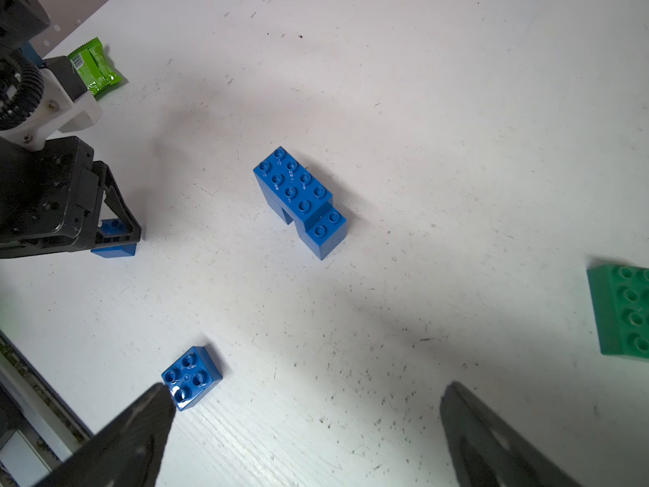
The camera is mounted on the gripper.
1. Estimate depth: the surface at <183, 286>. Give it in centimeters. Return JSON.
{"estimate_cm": 25.3}
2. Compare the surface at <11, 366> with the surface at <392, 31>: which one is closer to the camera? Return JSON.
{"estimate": "surface at <11, 366>"}
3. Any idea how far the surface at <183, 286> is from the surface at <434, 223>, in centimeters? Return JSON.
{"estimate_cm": 24.3}
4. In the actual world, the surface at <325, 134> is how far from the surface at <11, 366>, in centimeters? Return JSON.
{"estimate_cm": 36.8}
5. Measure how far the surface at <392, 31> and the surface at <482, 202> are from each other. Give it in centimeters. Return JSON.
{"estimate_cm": 23.9}
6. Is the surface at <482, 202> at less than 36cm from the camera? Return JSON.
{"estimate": true}
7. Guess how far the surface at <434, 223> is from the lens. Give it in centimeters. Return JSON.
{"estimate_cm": 26.6}
